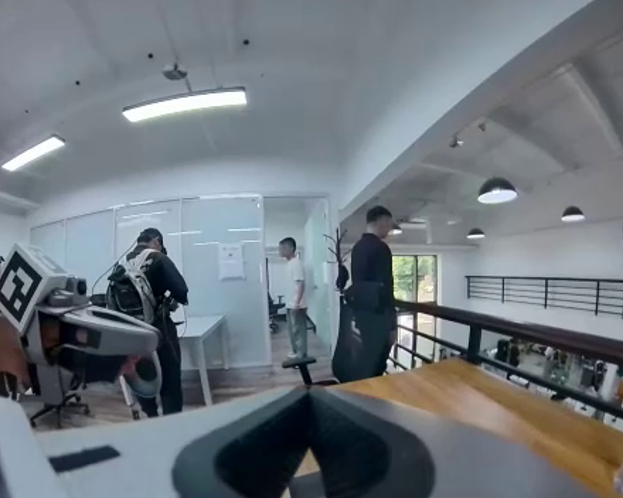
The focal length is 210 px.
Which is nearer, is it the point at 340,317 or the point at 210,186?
the point at 340,317

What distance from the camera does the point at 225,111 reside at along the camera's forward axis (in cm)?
262.0

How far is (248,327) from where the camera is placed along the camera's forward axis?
2.685 metres

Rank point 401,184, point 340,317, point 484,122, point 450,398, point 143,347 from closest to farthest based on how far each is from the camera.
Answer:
point 143,347
point 450,398
point 340,317
point 484,122
point 401,184

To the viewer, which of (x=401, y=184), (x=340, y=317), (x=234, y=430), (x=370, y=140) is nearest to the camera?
(x=234, y=430)

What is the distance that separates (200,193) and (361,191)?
6.884 ft

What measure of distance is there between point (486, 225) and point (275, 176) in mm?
5885

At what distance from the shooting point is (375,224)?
1.669m

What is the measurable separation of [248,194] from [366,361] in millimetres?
2522

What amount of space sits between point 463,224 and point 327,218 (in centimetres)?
478.2

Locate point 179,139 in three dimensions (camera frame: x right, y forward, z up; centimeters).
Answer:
(-189.4, 274.6, 164.9)

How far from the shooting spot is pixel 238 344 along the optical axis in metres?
2.627

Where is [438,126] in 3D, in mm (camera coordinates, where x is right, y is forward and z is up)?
(793, 1195, 809)

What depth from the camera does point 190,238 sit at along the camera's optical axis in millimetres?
2709

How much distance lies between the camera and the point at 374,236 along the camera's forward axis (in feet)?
5.216

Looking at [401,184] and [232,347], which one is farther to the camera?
[401,184]

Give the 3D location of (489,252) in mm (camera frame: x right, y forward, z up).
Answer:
(5216, 5257, 75)

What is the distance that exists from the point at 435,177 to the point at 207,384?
563.8cm

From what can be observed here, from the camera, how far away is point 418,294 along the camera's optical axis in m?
6.015

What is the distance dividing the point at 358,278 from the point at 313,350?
2080 millimetres

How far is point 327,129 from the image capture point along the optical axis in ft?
10.175

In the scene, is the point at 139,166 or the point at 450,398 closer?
the point at 450,398

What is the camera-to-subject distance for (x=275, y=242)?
394.4 centimetres
